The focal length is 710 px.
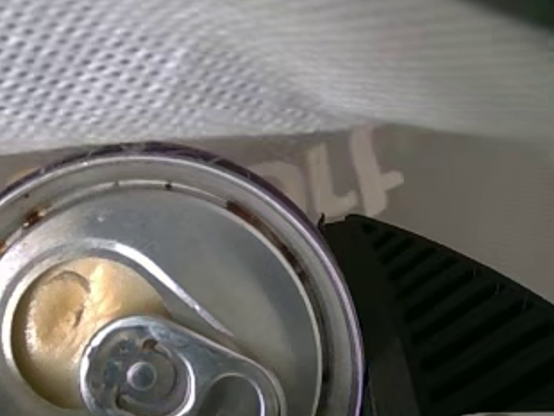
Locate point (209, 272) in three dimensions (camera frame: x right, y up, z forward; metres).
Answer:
(-0.008, -0.008, 0.088)

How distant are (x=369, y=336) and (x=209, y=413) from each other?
0.072 ft

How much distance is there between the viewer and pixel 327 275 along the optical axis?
0.09 metres

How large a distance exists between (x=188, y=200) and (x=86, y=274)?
1.6 centimetres

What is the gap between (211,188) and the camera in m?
0.09

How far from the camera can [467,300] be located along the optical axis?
95mm

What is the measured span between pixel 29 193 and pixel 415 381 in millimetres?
51

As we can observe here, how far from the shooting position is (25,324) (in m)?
0.08

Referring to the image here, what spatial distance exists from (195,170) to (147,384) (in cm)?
2.7

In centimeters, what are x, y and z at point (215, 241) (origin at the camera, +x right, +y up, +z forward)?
(-0.8, -0.4, 8.9)

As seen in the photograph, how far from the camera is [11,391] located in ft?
0.27

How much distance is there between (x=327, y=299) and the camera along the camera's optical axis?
3.55 inches

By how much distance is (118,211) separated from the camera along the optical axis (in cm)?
8.7

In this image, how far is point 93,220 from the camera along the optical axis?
8.7 cm

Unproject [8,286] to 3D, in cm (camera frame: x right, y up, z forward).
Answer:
(-3.3, -1.0, 8.4)

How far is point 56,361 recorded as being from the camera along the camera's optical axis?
0.276 ft
